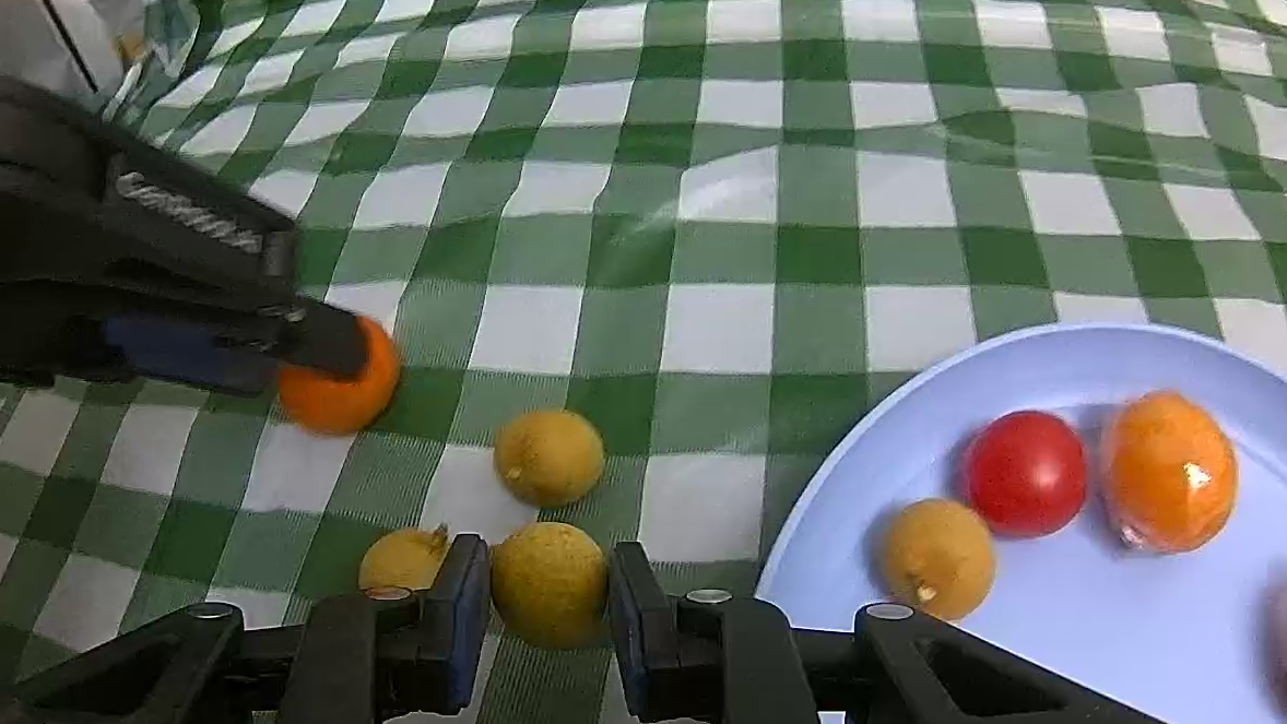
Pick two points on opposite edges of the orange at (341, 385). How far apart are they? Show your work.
Physical span ≈ 3.8 cm
Endpoints: (290, 418), (397, 350)
Span in the image = √((397 - 290)² + (418 - 350)²) = 127 px
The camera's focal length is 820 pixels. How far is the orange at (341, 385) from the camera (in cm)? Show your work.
Depth = focal length · physical span / span in the image = 820 · 3.8 / 127 = 24.5 cm
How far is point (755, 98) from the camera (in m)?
0.302
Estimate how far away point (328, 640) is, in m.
0.083
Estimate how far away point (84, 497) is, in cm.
24.3
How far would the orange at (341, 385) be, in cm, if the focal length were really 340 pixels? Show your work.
Depth = focal length · physical span / span in the image = 340 · 3.8 / 127 = 10.2 cm
